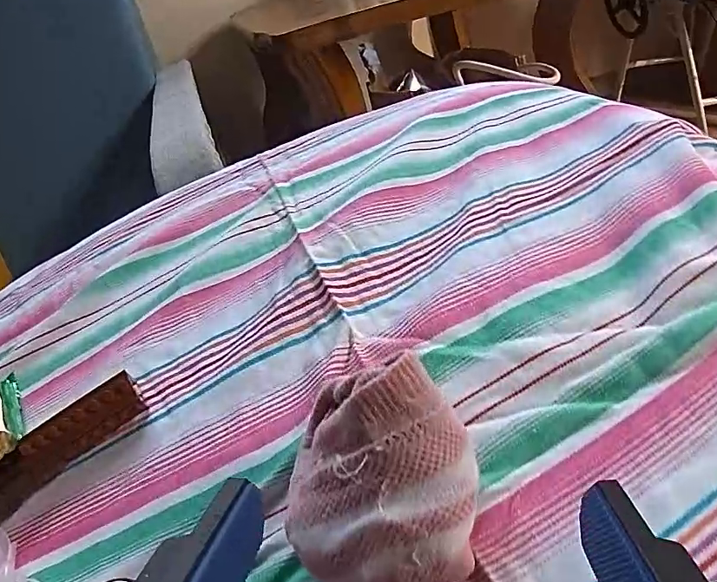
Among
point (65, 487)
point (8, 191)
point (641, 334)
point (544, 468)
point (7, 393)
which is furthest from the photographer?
point (8, 191)

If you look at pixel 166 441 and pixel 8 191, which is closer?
pixel 166 441

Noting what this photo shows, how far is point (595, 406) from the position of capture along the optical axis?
156mm

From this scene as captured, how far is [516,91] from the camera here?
0.351 m

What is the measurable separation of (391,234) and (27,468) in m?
0.197

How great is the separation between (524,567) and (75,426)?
179mm

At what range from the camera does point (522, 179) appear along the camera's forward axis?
0.860 feet

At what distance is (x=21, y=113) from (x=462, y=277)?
82.6 centimetres

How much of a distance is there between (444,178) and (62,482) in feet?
0.786

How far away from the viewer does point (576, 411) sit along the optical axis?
0.513ft

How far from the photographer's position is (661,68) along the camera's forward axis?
1294 millimetres

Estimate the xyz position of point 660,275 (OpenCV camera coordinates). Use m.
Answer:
(0.117, -0.008, 0.186)

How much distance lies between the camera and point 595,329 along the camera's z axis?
0.582 feet

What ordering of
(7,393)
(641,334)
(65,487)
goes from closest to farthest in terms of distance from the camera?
(641,334), (65,487), (7,393)

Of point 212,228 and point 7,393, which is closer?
point 7,393

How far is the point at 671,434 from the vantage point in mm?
139

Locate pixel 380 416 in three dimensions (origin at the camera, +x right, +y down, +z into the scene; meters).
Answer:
(0.005, 0.029, 0.123)

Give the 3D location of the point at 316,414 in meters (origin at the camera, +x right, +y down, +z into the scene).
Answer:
(-0.013, 0.037, 0.159)

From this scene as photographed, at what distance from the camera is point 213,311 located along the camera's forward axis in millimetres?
249

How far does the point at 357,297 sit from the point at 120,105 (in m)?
0.729

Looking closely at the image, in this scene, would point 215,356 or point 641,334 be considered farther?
point 215,356

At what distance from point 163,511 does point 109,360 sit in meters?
0.101

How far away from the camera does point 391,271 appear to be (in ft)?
0.762
